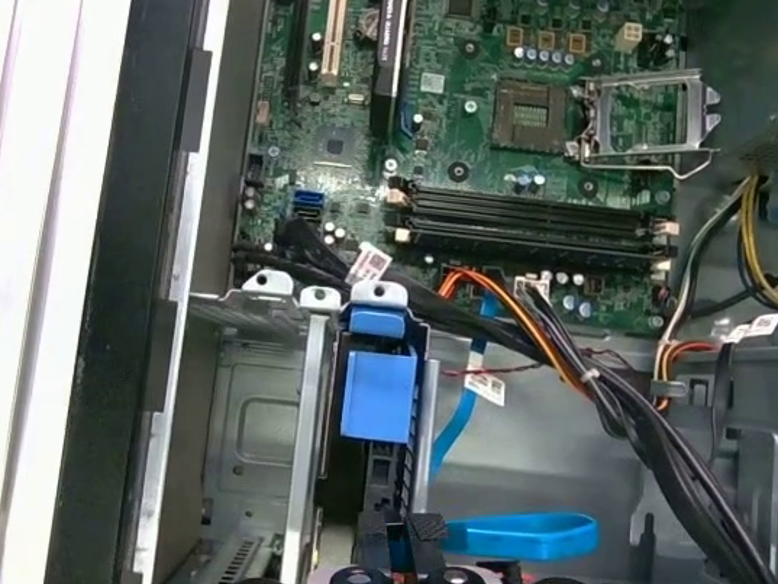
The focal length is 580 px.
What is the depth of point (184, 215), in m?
0.17
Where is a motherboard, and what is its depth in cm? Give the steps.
Location: (423, 116)
Opposite edges: (254, 123), (645, 148)
Size in pixels = √((645 - 254)² + (148 - 123)²) = 392 px
True size ≈ 21.8 cm
Distance = focal length · true size / size in pixels = 580 · 21.8 / 392 = 32.3 cm
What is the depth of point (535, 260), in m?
0.31
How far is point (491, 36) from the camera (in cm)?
33.4
